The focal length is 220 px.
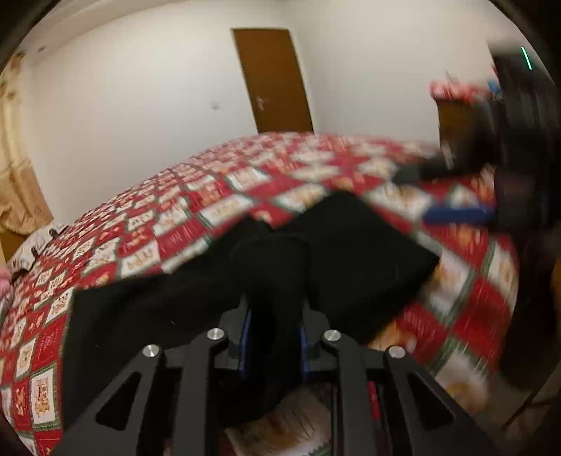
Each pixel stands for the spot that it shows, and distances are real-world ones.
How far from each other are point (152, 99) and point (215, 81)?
2.423 feet

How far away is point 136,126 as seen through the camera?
64.42 inches

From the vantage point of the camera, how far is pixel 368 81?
5.514 feet

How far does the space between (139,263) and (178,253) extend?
7.4 centimetres

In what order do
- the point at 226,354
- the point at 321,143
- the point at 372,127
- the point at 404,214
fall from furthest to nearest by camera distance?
1. the point at 372,127
2. the point at 321,143
3. the point at 404,214
4. the point at 226,354

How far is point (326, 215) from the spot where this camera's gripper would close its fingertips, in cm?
10.3

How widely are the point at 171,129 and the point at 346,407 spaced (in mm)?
2442

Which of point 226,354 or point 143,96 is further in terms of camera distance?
point 143,96

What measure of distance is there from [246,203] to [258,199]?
0.020m

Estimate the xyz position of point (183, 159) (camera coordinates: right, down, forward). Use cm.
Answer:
(-97.4, -86.6, 204.9)

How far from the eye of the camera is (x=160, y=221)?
1.340 ft

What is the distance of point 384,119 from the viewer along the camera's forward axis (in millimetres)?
1810

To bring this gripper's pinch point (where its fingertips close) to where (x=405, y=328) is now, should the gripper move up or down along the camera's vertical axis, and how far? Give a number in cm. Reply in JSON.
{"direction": "down", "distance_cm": 2.8}

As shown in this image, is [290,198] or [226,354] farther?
[290,198]

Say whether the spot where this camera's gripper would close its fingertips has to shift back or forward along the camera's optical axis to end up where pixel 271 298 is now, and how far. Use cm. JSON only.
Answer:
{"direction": "back", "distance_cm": 3.3}

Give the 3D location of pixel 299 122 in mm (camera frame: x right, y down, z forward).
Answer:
(351, -1611, 2622)

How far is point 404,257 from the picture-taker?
14.7 centimetres

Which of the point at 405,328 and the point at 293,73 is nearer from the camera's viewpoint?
the point at 405,328

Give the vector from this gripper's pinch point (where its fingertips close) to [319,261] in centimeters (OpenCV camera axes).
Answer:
(3.3, -1.8, 2.6)

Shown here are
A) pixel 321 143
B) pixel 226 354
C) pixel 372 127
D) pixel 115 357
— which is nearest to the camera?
pixel 226 354

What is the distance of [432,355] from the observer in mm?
97

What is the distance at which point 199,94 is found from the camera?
73.27 inches

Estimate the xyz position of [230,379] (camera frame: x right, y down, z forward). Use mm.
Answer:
(-15, 48, 62)

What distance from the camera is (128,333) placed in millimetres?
128

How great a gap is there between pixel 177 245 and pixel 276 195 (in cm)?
16.8

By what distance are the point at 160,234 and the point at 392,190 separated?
38.7cm

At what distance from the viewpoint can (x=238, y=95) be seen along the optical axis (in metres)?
2.093
